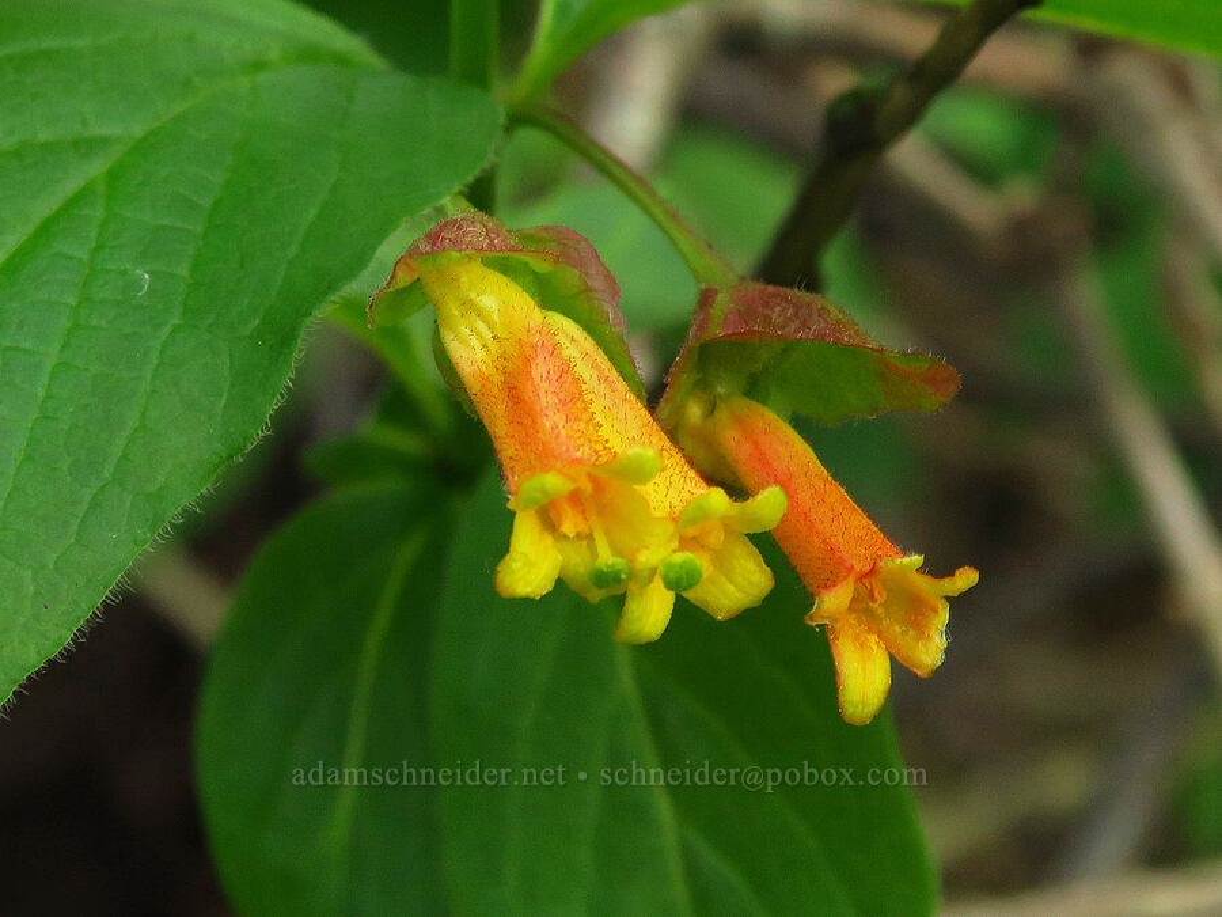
How far does the camera sit from the green stem at pixel (632, 189)? (Unit: millimeters) A rough figure will do.
Answer:
Roughly 81 mm.
What is the true 3D distance from the green stem at pixel (632, 189) to the orange flower tube at pixel (589, 463)? (Unit: millimeters) A rough figure will do.
Answer:
Roughly 17 mm.
Report the point-to-point distance between pixel (45, 612) and pixel (412, 527). (Unit: millimeters) A rough figure will do.
Answer:
Roughly 37 mm.
distance from camera to the orange flower tube at pixel (589, 463)? (Unit: millimeters) A rough figure will do.
Answer:
Roughly 67 mm.
As seen in the photo, which lies farther from the camera: pixel (45, 612) or pixel (412, 527)?
Answer:
Pixel (412, 527).
I'd like the distance from the camera to pixel (352, 625). (Unit: millimeters) A rough figure will do.
Answer:
Roughly 104 mm.
What distance separates pixel (432, 487) from the camera? (Unit: millimeters) A rough figure will do.
Answer:
Roughly 104 mm.
